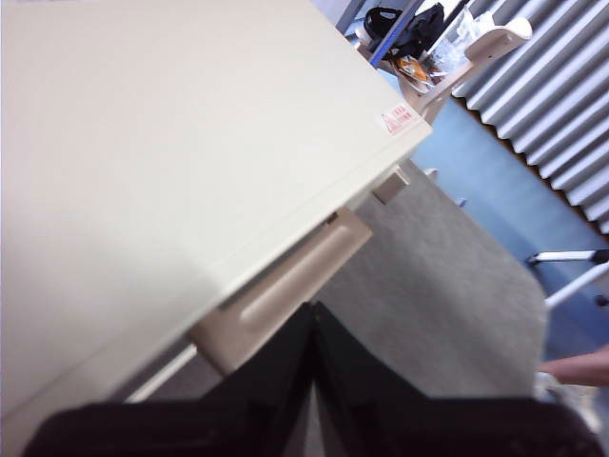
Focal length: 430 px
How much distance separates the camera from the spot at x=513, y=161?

300.8 centimetres

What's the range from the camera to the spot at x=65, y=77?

20.0 centimetres

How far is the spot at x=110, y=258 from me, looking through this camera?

16.4 centimetres

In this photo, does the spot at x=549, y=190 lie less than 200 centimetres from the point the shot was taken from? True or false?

false

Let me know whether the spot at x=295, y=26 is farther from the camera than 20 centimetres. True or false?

true

